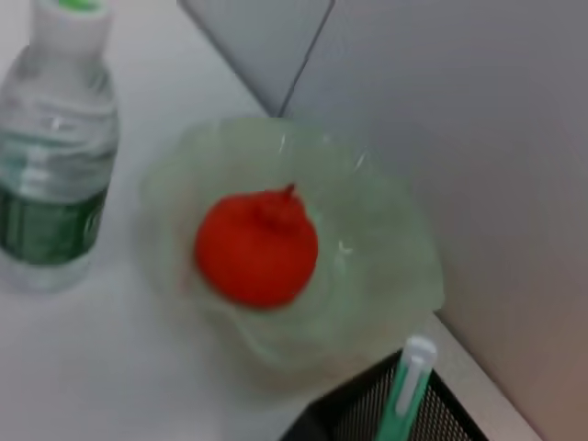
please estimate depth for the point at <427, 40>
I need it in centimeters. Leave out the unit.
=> 41.0
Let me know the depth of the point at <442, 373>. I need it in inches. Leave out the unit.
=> 16.4
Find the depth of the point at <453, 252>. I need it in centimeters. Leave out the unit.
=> 43.4
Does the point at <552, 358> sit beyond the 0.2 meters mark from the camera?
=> Yep
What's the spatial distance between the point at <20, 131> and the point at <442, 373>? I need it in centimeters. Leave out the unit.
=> 32.2
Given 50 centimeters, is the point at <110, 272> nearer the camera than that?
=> Yep
